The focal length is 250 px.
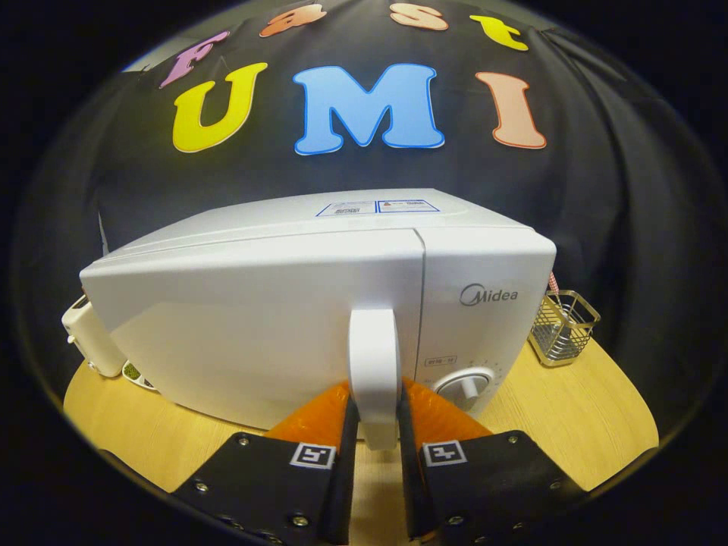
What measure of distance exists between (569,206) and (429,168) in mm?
376

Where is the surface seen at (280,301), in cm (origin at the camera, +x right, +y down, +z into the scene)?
(-3.8, 1.4, 10.7)

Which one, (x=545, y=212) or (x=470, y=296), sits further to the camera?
(x=545, y=212)

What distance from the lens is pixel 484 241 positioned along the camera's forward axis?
9.7cm

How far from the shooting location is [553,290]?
28.3 cm

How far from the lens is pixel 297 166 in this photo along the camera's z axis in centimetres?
51.2

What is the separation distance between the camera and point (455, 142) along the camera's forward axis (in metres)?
0.460

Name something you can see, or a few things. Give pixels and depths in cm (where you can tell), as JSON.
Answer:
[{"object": "wooden table", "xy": [570, 409]}, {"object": "microwave", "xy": [312, 304], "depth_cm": 10.7}, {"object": "wire basket", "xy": [563, 327]}, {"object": "white door handle", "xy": [373, 372], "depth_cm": 9.3}]

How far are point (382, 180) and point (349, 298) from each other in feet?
1.595

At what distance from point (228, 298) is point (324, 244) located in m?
0.057

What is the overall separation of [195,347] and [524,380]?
364 millimetres

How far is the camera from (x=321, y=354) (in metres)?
0.121

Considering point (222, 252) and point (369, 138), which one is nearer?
point (222, 252)

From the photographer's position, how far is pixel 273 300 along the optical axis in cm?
10.7

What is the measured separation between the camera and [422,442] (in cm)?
7.0

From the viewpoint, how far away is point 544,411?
0.194 meters

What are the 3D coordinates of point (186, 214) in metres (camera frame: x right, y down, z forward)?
(-0.495, -0.192, 0.543)
